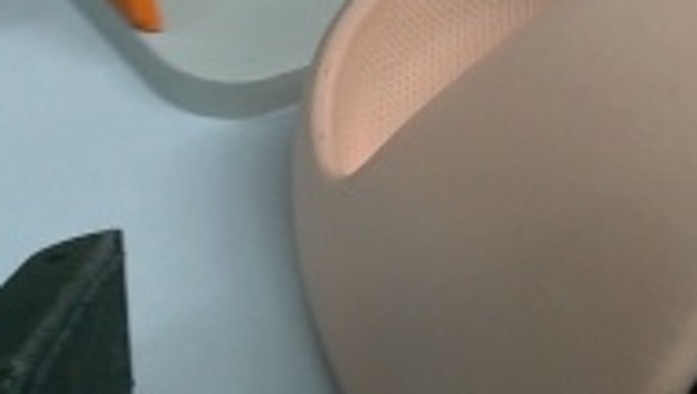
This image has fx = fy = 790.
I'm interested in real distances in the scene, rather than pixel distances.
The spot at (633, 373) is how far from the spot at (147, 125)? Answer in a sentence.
From the spot at (147, 125) to the spot at (633, 373) it is 15.8 cm.
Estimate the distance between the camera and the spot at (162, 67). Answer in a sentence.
The estimated depth of the spot at (162, 67) from the camera is 20.9 cm.
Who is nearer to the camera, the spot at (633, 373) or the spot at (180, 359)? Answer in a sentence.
Of the spot at (633, 373) and the spot at (180, 359), the camera is closer to the spot at (633, 373).
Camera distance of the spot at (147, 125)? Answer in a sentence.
The estimated depth of the spot at (147, 125) from the camera is 20.4 cm.
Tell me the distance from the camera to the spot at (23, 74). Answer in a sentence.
The camera's distance to the spot at (23, 74) comes out to 20.9 cm.
